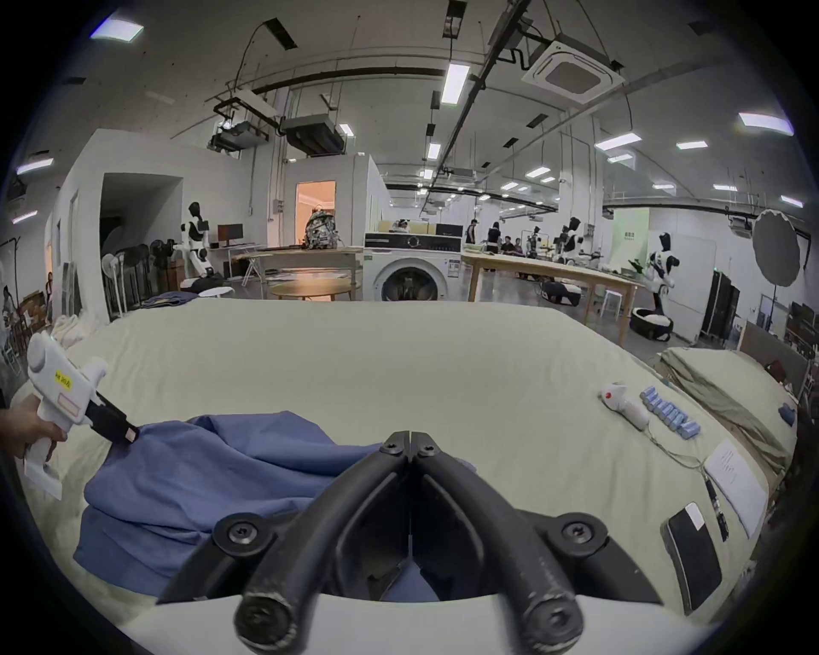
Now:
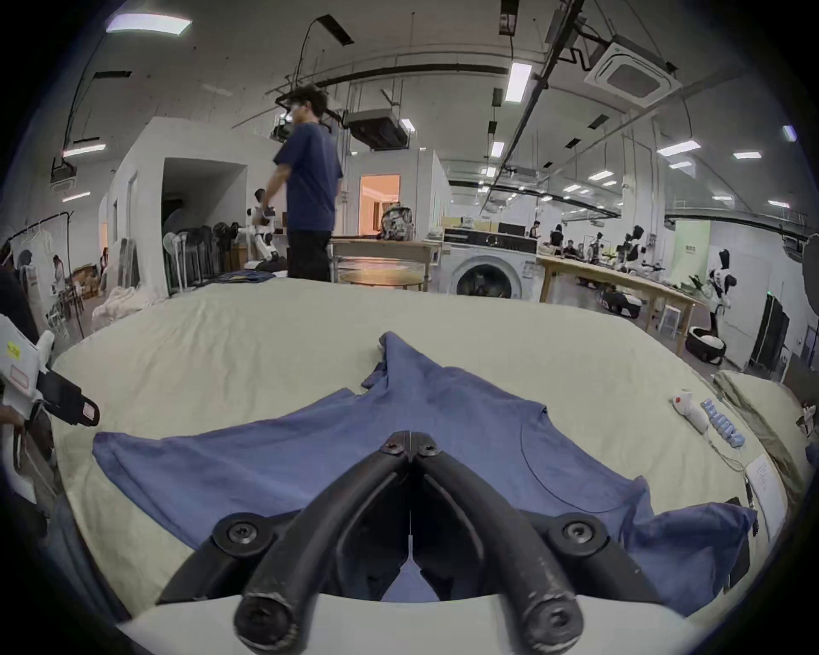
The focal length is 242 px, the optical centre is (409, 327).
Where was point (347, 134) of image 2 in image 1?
[283, 141]
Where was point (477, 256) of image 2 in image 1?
[399, 259]
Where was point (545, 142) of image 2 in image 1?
[483, 142]
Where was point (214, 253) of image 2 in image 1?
[151, 273]
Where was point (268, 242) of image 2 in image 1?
[202, 258]
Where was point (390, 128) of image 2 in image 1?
[326, 133]
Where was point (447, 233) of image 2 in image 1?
[368, 238]
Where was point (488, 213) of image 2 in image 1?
[428, 214]
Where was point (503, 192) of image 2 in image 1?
[442, 193]
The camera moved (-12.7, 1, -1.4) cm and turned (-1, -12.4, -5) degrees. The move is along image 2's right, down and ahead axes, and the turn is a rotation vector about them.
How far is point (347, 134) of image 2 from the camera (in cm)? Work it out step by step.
In image 1: (283, 141)
Lens distortion: too large to triangulate
Estimated depth ≈ 507.5 cm
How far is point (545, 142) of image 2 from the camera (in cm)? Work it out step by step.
In image 1: (483, 142)
Lens distortion: too large to triangulate
Estimated depth ≈ 603.0 cm
